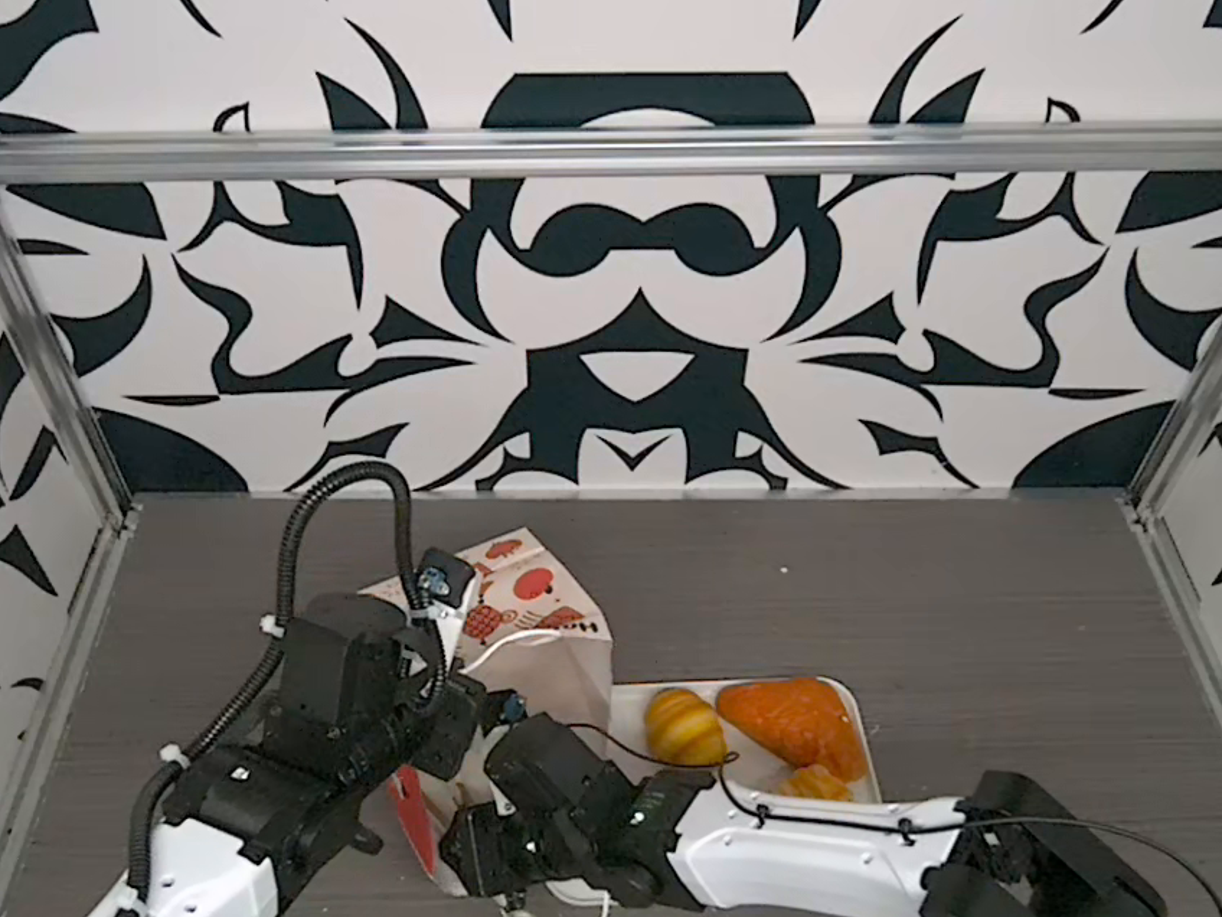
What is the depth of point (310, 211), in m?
1.01
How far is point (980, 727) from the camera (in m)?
1.05
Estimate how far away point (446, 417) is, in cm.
119.3
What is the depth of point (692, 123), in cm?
95.4
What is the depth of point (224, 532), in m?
1.25
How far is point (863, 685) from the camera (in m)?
1.06
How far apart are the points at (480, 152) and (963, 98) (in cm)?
41.7
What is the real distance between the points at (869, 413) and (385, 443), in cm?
53.8
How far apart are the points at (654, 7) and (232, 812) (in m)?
0.71
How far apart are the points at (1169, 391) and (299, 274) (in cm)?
91.2
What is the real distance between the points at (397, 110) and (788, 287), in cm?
40.6
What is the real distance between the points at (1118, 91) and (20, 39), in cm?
91.7
